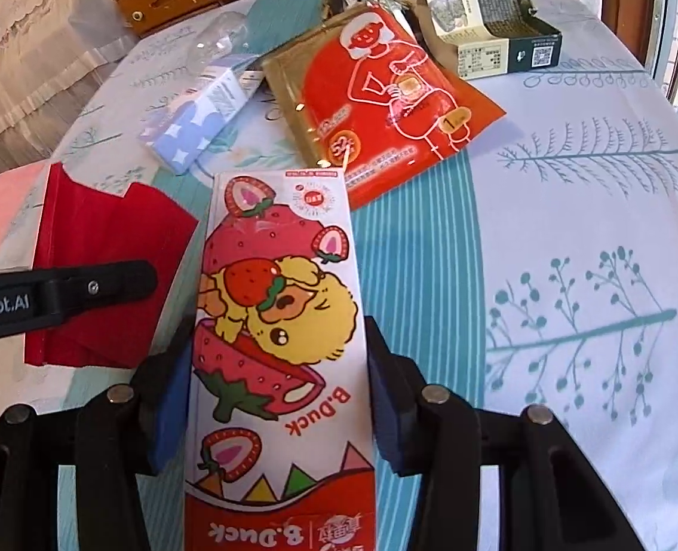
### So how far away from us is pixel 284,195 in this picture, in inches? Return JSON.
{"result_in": 4.9}

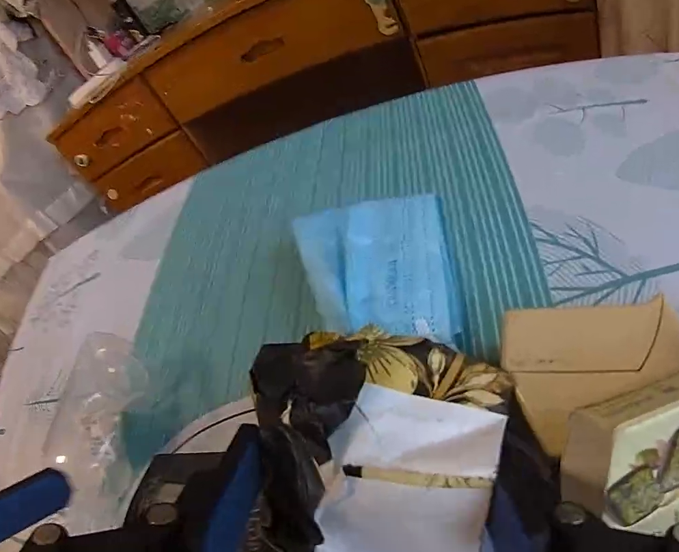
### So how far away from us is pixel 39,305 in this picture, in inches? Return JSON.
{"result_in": 14.1}

